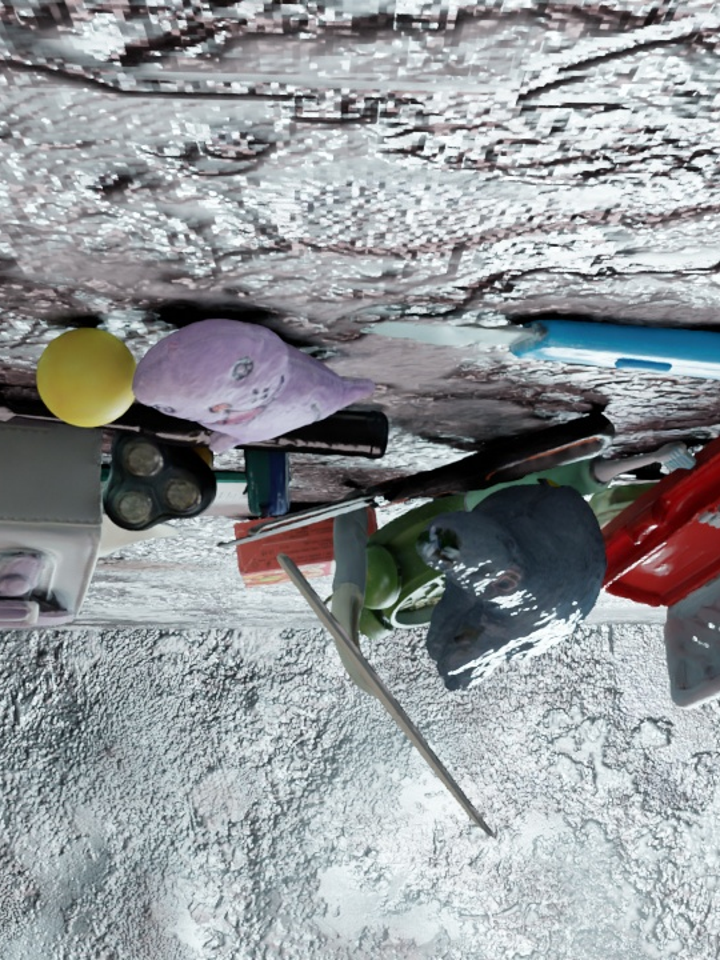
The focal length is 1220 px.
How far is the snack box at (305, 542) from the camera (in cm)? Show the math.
Edges: (235, 547), (372, 533)
Actual size across the view ≈ 11.4 cm
Apparent size = √((372 − 235)² + (547 − 533)²) = 138 px
Distance = focal length × actual size ÷ apparent size = 1220 × 11.4 ÷ 138 = 100.8 cm
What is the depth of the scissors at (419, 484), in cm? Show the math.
Edges: (221, 547), (614, 427)
Actual size across the view ≈ 23.0 cm
Apparent size = √((614 − 221)² + (547 − 427)²) = 411 px
Distance = focal length × actual size ÷ apparent size = 1220 × 23.0 ÷ 411 = 68.3 cm
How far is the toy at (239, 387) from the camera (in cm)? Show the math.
Edges: (132, 386), (375, 387)
Actual size across the view ≈ 10.1 cm
Apparent size = √((375 − 132)² + (387 − 386)²) = 243 px
Distance = focal length × actual size ÷ apparent size = 1220 × 10.1 ÷ 243 = 50.7 cm
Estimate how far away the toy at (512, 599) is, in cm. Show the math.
Edges: (426, 632), (604, 544)
Actual size across the view ≈ 12.5 cm
Apparent size = √((604 − 426)² + (632 − 544)²) = 199 px
Distance = focal length × actual size ÷ apparent size = 1220 × 12.5 ÷ 199 = 76.6 cm
